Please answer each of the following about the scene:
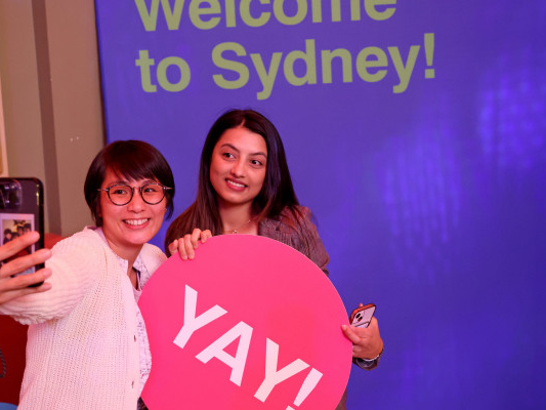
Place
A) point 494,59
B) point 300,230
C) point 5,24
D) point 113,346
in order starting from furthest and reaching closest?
point 494,59 > point 5,24 > point 300,230 > point 113,346

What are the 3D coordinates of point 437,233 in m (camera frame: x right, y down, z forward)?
(0.73, 0.13, 2.64)

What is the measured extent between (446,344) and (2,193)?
7.48ft

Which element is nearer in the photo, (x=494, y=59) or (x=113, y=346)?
(x=113, y=346)

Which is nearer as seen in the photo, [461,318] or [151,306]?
[151,306]

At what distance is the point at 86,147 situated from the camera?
89.6 inches

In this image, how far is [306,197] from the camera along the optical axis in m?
2.49

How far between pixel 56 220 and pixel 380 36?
1.54 metres

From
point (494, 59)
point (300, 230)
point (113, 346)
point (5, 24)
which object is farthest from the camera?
point (494, 59)

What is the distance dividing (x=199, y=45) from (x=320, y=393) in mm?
1477

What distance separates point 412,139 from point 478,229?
514 millimetres

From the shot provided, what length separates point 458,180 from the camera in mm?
2608

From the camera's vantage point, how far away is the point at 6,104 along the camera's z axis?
2.20 meters

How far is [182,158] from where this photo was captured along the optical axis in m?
2.33

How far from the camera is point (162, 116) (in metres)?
2.29

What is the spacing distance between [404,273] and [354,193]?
432 millimetres

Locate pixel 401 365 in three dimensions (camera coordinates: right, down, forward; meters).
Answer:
(0.58, 0.73, 2.69)

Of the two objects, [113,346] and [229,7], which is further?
[229,7]

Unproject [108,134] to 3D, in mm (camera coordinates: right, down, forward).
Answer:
(-652, -277, 2257)

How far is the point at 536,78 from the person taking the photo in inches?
103

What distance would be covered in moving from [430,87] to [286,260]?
4.79ft

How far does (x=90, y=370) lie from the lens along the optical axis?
3.54 ft

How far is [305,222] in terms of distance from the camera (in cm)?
164
